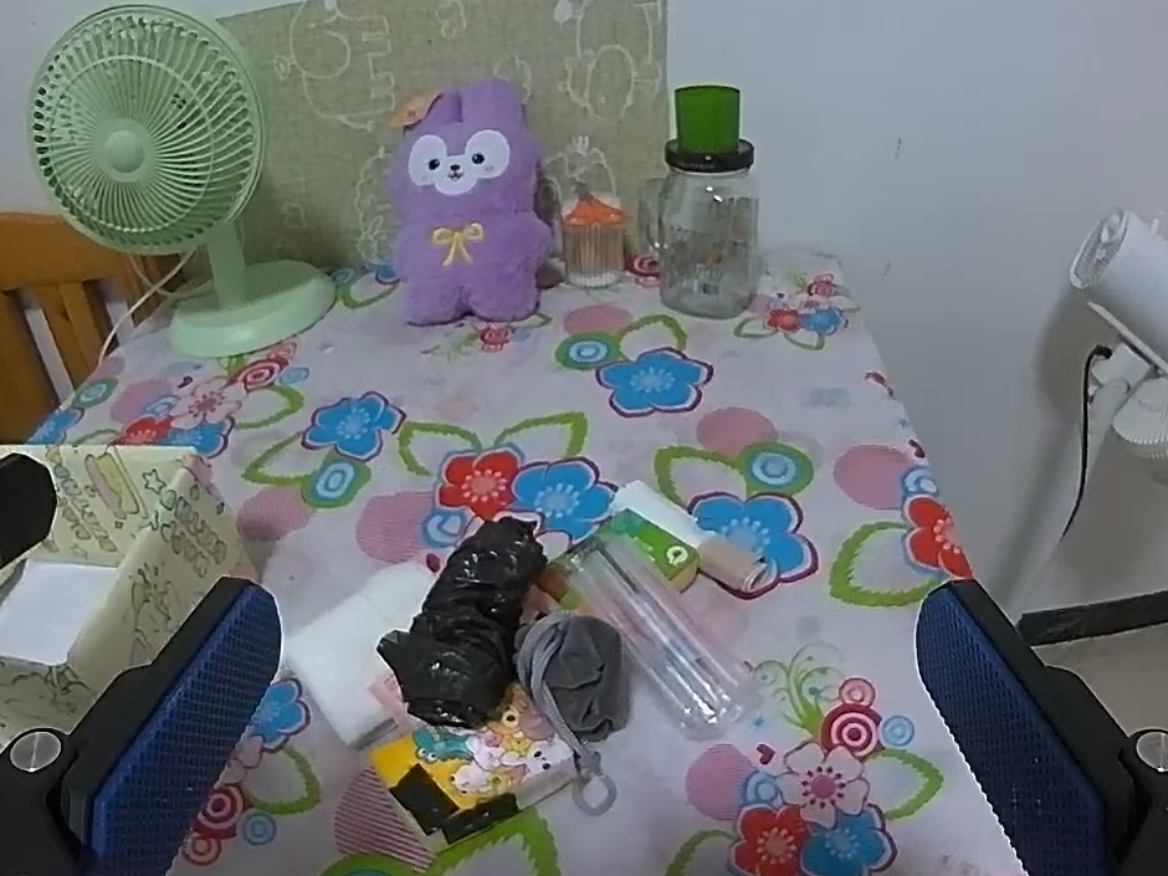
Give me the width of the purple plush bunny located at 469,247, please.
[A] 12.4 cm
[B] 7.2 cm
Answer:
A
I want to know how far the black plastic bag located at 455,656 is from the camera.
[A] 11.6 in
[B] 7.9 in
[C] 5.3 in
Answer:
A
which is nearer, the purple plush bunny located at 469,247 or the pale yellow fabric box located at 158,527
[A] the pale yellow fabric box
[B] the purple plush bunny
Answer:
A
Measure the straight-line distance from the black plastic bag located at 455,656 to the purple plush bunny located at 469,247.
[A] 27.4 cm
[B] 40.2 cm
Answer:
B
